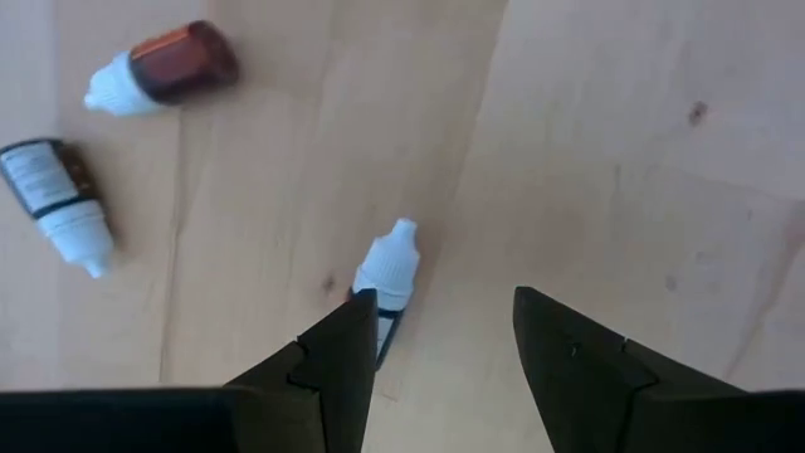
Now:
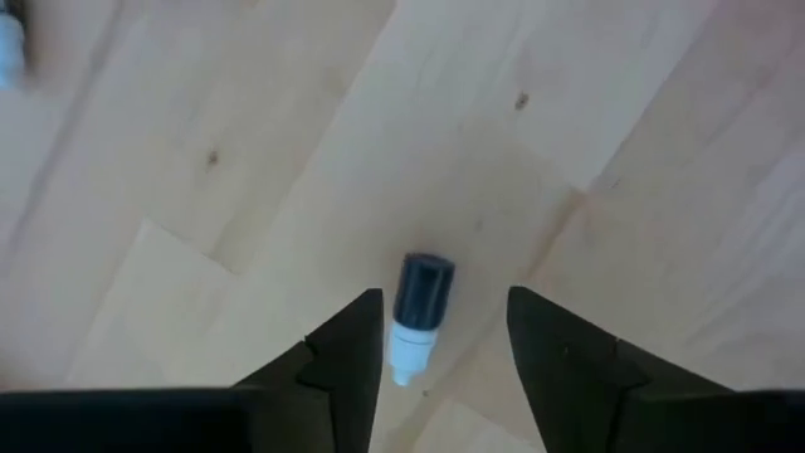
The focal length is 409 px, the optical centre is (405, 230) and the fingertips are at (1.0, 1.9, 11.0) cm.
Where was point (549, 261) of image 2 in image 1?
[783, 299]
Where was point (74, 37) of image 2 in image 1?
[149, 200]
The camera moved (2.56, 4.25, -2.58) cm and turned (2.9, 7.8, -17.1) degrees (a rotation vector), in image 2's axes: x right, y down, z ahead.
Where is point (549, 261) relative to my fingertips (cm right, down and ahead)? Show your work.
Match in image 1: (783, 299)
Lens distortion: small
With the camera's turn undone = (783, 299) rotated by (-2.9, -7.8, 17.1) degrees = (661, 404)
Shift in y = 404 − 261 = 143 px
Pixels from centre = 404 − 230 = 174 px
Depth = (focal length × move down − pixels from centre × move ahead) ÷ shift = (409 × 4.25 − 174 × (-2.58)) ÷ 143 = (1738.25 − (-448.92)) ÷ 143 = 2187.17 ÷ 143 = 15.3 cm
Right of the camera = (x − centre x) × depth ÷ focal length = (549 − 405) × 15.3 ÷ 409 = 5.4 cm
Down from the camera = (y − centre y) × depth ÷ focal length = (261 − 230) × 15.3 ÷ 409 = 1.2 cm
Offset = (right, down, depth) − fingertips = (5.4, 1.2, 15.3) − (1.0, 1.9, 11.0) = (4.4, -0.7, 4.3) cm
Between the fingers? no
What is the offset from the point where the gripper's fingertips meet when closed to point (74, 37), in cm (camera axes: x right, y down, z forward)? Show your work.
Match in image 1: (149, 200)
Lens distortion: small
With the camera's turn undone = (149, 200) rotated by (-2.9, -7.8, 17.1) degrees = (87, 129)
Shift in y = 129 − 37 = 92 px
Pixels from centre = 129 − 230 = -101 px
Depth = (focal length × move down − pixels from centre × move ahead) ÷ shift = (409 × 4.25 − (-101) × (-2.58)) ÷ 92 = (1738.25 − 260.58) ÷ 92 = 1477.67 ÷ 92 = 16.1 cm
Right of the camera ≈ -13.2 cm
Down from the camera ≈ -7.7 cm
Offset = (right, down, depth) − fingertips = (-13.2, -7.7, 16.1) − (1.0, 1.9, 11.0) = (-14.2, -9.6, 5.1) cm
Between the fingers? no
